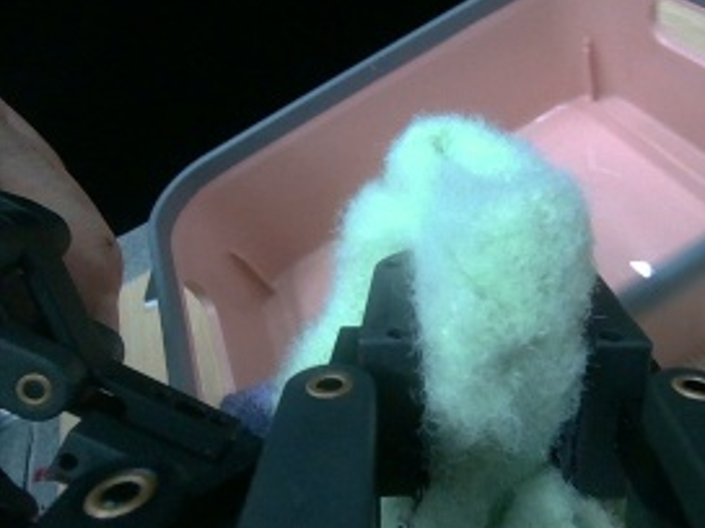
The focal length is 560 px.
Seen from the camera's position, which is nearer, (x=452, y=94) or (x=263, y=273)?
(x=452, y=94)

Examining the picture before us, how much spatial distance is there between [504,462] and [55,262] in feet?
0.248

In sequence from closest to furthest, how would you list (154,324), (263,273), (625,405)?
1. (625,405)
2. (263,273)
3. (154,324)

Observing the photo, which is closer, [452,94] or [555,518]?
[555,518]

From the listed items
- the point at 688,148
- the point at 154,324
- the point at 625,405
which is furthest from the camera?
the point at 154,324

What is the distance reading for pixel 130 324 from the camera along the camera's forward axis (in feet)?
1.267

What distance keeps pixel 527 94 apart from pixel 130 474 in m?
0.317

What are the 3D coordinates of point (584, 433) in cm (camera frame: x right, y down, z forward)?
(3.2, 2.3, 7.3)

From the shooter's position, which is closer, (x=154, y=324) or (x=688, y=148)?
(x=688, y=148)

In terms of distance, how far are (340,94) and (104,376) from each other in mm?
238

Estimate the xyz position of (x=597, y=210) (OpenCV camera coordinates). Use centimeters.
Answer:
(12.8, -2.8, 28.0)

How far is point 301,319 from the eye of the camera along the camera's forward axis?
0.322 metres

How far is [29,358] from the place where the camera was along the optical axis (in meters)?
0.086

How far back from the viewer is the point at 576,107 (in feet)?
1.077

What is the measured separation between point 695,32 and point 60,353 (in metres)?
0.379

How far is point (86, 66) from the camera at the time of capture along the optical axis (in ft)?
1.724

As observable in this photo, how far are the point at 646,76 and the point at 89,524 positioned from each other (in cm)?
31.9

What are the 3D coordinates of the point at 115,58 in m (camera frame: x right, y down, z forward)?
(-0.205, -0.181, 0.525)

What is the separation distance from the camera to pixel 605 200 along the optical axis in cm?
28.2

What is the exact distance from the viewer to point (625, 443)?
0.234ft

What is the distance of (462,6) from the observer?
289 mm

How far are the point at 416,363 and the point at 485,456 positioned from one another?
16 millimetres

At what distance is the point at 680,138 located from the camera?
0.922ft
